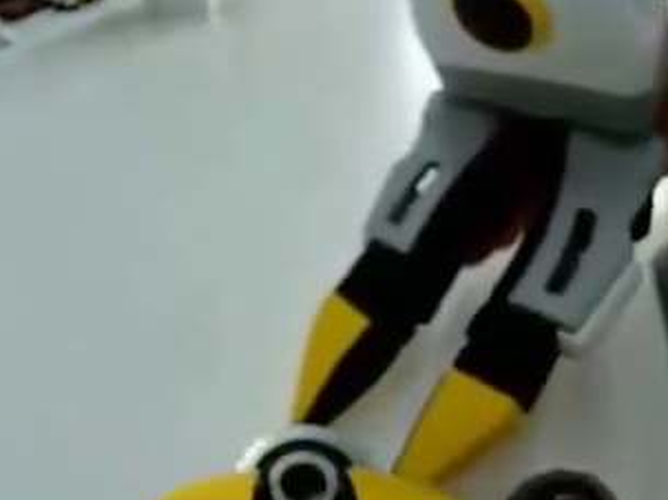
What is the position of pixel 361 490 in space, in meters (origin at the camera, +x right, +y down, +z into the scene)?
(0.007, 0.055, 0.098)

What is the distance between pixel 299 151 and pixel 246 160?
3.5 centimetres

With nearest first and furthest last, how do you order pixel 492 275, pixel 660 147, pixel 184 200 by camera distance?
pixel 660 147 < pixel 492 275 < pixel 184 200

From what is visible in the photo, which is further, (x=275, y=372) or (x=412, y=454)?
(x=275, y=372)

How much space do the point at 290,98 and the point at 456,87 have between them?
0.832 feet

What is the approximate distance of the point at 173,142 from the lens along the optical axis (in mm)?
315

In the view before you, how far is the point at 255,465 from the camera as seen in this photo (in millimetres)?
126

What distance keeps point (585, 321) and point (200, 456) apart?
0.414ft

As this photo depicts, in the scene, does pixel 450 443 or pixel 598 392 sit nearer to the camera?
pixel 450 443

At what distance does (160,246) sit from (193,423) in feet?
0.345

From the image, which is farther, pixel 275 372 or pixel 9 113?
pixel 9 113

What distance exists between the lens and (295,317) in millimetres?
194

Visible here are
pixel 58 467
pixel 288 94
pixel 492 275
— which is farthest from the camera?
pixel 288 94

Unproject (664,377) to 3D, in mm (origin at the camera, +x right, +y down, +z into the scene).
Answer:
(149, 55, 167)

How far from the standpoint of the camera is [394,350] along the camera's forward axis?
0.531 feet

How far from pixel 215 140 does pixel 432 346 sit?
0.213m

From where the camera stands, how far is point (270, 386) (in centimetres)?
16.8

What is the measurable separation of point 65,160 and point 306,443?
284 millimetres

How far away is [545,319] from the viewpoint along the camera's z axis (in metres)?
0.114

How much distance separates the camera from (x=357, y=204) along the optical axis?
0.842 feet

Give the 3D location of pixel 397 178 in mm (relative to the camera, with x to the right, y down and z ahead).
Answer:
(22, -25, 160)

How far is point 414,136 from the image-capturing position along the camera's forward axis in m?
0.323

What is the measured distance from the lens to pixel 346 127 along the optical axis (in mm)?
330
